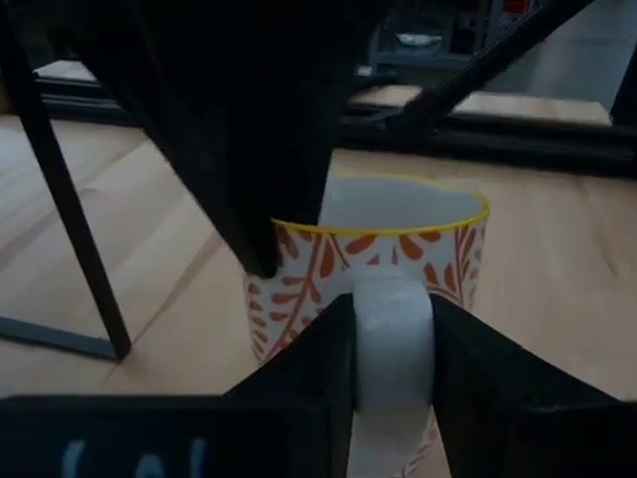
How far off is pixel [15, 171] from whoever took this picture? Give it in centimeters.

Approximately 40.8 centimeters

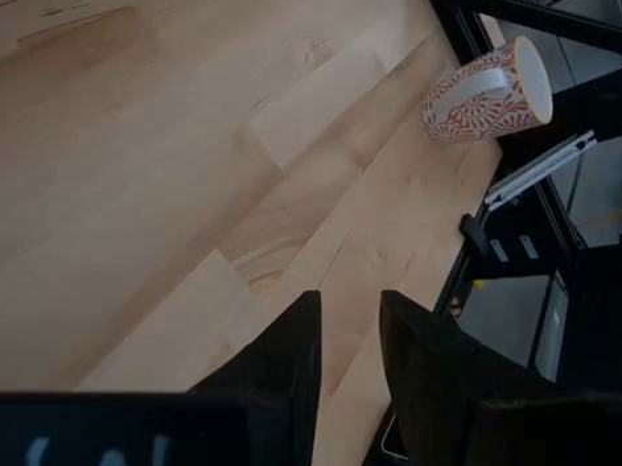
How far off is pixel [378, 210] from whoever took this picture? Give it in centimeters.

Approximately 38.2 centimeters

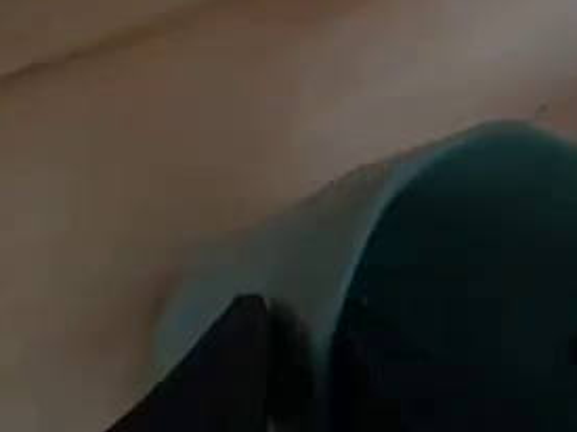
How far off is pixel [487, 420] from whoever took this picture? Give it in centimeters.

Approximately 6.8 centimeters

